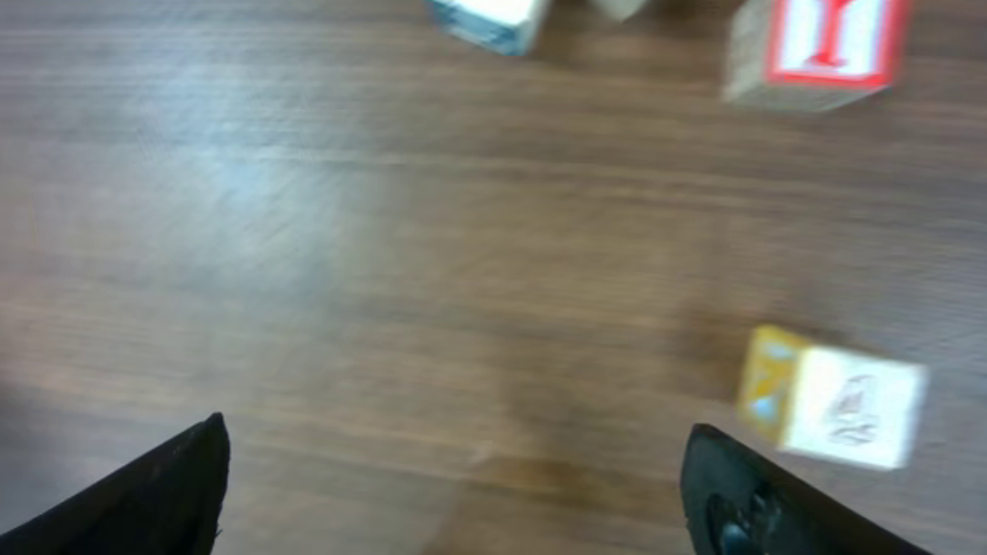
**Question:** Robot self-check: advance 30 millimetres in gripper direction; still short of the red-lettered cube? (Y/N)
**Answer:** Y

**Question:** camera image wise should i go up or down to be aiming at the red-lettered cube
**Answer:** up

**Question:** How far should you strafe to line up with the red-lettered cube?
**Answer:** right 93 millimetres

